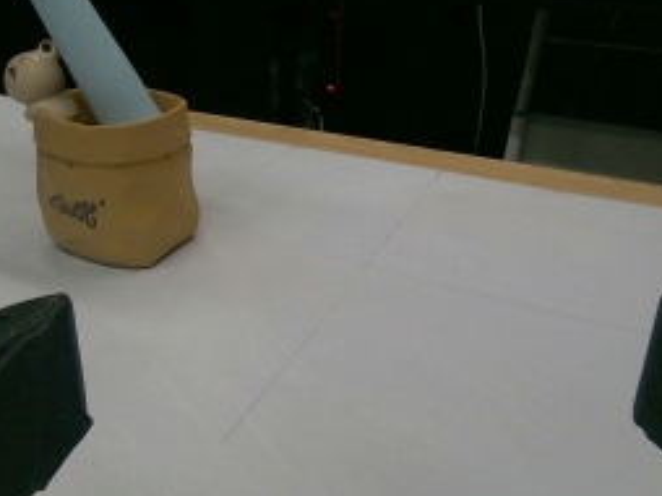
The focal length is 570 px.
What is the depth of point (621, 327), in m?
0.255
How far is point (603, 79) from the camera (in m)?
1.461
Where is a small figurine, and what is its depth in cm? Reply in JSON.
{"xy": [35, 82], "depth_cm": 26.2}
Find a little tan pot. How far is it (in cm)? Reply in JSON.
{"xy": [115, 184], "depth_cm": 27.1}
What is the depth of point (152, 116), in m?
0.288
